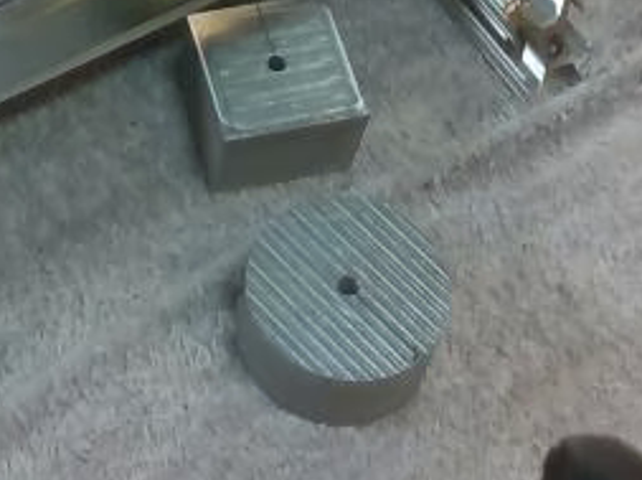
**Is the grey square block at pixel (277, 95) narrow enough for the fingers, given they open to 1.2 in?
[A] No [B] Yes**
[A]

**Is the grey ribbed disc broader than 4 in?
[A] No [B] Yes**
[A]

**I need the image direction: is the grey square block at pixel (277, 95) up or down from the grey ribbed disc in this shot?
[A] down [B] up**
[B]

